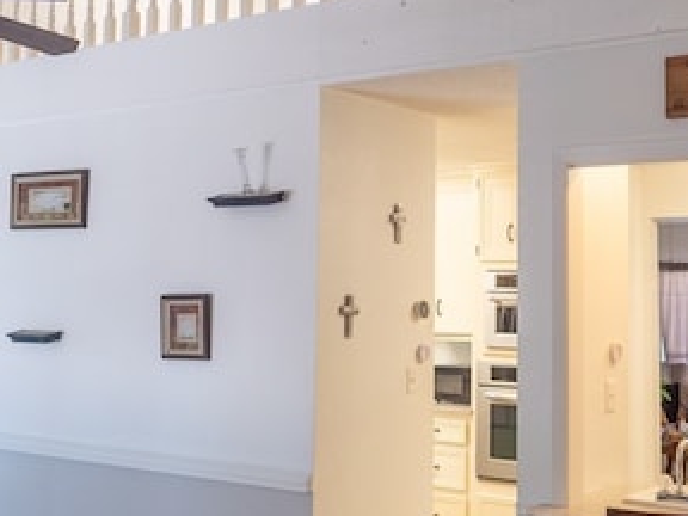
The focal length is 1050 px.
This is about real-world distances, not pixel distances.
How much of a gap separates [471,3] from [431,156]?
118cm

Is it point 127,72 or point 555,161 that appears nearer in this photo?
point 555,161

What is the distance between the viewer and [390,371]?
472cm

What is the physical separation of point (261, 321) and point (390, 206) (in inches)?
30.5

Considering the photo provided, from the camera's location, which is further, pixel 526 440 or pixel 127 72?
pixel 127 72

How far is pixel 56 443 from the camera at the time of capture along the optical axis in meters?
5.26

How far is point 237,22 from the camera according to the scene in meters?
4.61

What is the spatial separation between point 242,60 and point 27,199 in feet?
5.08

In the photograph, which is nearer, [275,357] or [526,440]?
[526,440]

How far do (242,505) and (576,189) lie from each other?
1942 millimetres

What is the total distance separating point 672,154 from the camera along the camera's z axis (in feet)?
11.1

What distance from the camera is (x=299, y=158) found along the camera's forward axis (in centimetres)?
438

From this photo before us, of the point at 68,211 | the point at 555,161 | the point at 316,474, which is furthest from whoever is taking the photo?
the point at 68,211

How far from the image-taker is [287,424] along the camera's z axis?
4.39m

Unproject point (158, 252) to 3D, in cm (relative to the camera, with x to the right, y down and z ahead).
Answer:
(-84, -3, 489)

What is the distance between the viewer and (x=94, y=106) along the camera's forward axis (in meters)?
5.16

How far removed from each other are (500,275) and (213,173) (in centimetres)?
234

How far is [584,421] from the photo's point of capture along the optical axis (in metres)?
3.91

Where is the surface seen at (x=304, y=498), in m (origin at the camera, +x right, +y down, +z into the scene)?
(-0.15, 0.95, 4.31)

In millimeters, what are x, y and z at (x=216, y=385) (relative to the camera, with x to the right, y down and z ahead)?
(-546, 546, 4644)

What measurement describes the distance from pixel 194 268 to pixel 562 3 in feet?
6.72

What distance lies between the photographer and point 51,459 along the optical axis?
17.3 ft

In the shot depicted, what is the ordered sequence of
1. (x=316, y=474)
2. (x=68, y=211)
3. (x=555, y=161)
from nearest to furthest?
(x=555, y=161) → (x=316, y=474) → (x=68, y=211)
